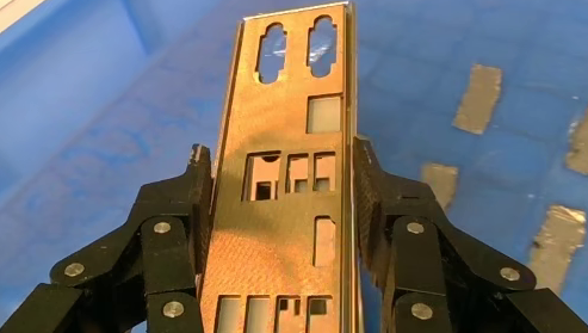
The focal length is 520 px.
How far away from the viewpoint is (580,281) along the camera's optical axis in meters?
0.17

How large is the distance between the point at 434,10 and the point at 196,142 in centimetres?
14.2

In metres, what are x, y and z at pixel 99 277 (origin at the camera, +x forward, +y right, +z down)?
(0.105, -0.040, 0.023)

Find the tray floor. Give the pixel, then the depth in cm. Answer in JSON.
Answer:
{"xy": [143, 143], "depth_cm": 24.7}

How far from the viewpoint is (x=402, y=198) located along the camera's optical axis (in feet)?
0.44

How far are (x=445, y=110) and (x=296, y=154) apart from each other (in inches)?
3.73

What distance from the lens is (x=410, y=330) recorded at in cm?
9.0

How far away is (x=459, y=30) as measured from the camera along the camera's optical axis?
260 mm

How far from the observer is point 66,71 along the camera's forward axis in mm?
242

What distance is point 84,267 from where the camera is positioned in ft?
0.35

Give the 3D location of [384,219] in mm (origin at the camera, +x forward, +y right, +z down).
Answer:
(125, 21, 12)

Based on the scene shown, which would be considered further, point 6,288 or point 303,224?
point 6,288

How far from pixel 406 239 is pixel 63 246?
163 millimetres

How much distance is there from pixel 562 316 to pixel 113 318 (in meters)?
0.09

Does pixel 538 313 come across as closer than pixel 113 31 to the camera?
Yes

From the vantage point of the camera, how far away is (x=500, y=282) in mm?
106

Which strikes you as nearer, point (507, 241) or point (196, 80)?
point (507, 241)

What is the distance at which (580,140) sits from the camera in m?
0.21
